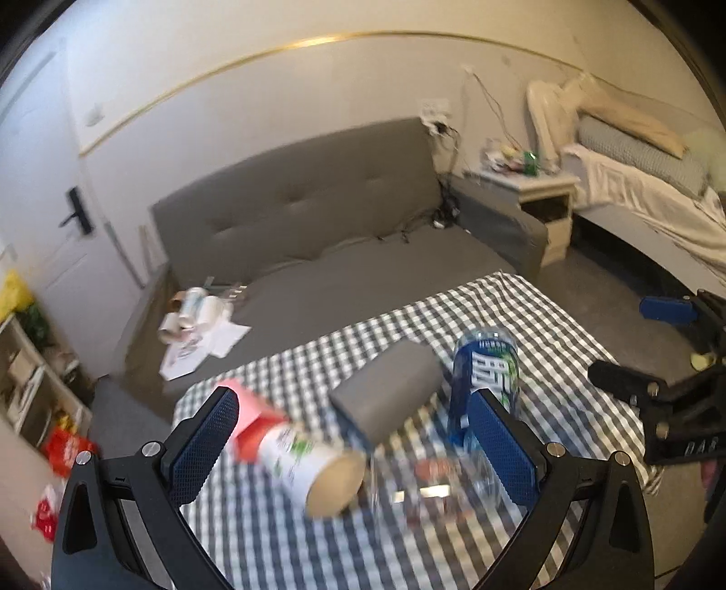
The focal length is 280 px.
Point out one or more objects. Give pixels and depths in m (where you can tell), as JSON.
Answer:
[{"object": "checked table", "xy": [282, 545], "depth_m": 0.183}, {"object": "clear glass", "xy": [431, 486]}, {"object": "white paper cup", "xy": [313, 467], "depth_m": 0.184}, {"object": "grey cup", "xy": [386, 397], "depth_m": 0.230}]

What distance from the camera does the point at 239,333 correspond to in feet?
2.569

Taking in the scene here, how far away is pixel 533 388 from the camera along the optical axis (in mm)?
250

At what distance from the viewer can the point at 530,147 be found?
1111mm

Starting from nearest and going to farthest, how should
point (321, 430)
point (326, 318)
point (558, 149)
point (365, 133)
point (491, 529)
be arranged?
point (491, 529) → point (321, 430) → point (326, 318) → point (365, 133) → point (558, 149)

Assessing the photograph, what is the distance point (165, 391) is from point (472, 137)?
1.589 m

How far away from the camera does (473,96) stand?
91.8 centimetres

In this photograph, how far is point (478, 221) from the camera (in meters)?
0.880

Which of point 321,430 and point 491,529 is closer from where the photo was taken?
point 491,529

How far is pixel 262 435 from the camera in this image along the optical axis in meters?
0.236

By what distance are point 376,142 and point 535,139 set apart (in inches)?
39.43

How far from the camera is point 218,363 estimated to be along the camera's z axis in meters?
0.699

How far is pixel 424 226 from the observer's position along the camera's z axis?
3.395 feet

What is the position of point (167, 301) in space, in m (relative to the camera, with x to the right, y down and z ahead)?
(-0.709, -0.038, 0.901)

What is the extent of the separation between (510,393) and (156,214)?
119.0 cm

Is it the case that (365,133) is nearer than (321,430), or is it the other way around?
(321,430)

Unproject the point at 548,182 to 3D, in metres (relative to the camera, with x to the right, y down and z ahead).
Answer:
(0.806, -0.526, 0.847)

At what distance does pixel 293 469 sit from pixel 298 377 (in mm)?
163
